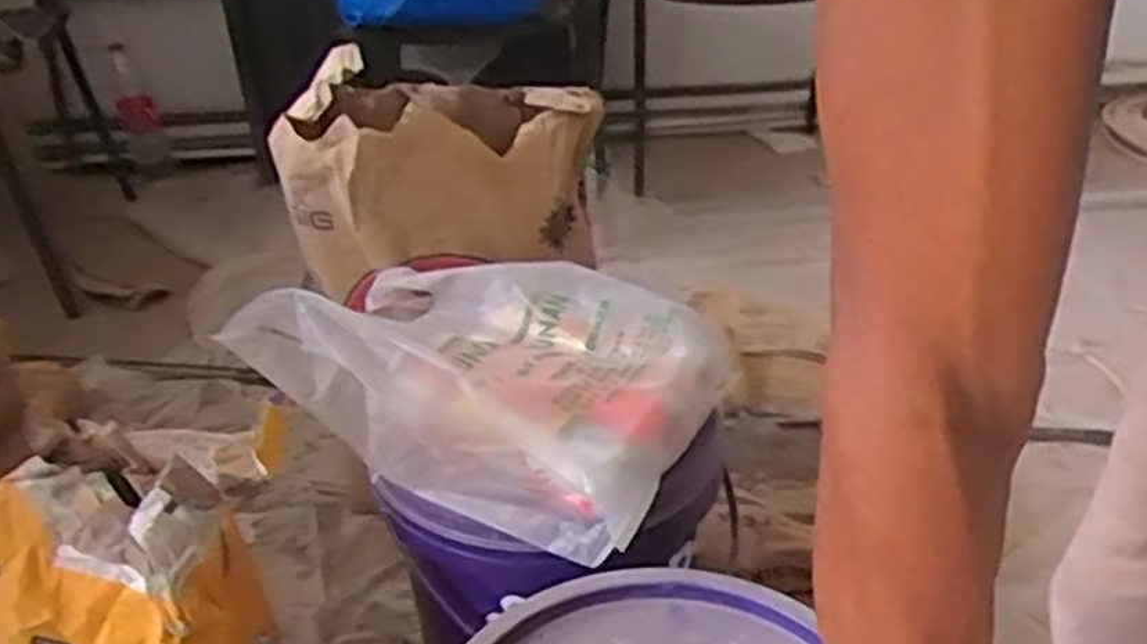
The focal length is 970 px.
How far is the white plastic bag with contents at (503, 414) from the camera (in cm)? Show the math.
Opposite edges: (232, 315), (653, 504)
True size ≈ 39.3 cm
Apparent size = sqrt((653 - 232)^2 + (504 - 315)^2) = 461 px
Distance from the camera = focal length * true size / apparent size = 970 * 39.3 / 461 = 82.7 cm
